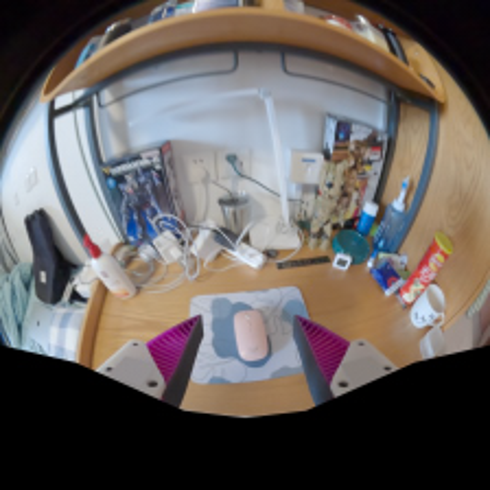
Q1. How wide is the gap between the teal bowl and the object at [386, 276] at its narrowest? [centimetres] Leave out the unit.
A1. 3.8

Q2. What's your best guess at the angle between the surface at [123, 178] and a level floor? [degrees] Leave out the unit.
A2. 90

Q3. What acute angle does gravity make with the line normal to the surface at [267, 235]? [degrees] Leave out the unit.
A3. 0

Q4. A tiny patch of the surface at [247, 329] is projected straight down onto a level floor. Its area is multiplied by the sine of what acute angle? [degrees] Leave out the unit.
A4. 88

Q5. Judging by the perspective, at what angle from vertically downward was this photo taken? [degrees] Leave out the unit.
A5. 46

